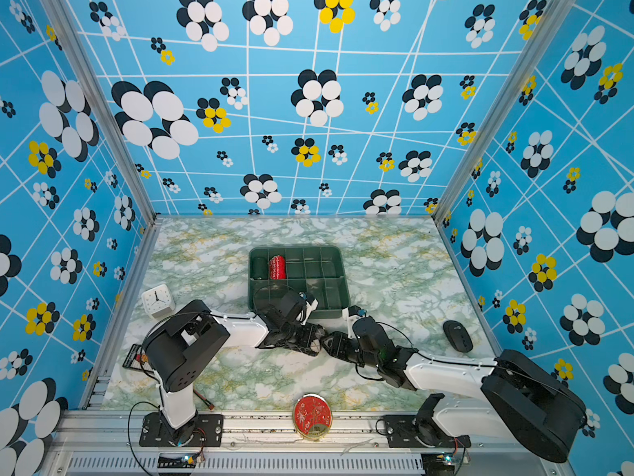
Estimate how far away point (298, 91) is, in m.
0.891
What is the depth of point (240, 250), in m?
1.119
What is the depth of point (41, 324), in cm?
70.5
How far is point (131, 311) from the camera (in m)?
0.974
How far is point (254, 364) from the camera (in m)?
0.860
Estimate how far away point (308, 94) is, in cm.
89.8
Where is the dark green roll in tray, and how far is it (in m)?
(259, 266), 1.007 m
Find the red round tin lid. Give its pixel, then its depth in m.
(313, 414), 0.745 m
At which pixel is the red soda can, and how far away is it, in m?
(278, 264), 1.006 m
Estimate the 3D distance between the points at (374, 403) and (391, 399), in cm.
4.9
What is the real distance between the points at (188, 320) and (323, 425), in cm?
46.5
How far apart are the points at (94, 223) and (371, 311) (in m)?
0.903
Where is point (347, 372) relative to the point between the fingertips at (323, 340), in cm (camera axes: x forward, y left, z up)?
-2.8, -6.4, -8.0
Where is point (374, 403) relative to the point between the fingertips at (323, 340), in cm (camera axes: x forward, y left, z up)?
-8.2, -12.3, -13.9
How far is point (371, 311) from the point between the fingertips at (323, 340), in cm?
20.4
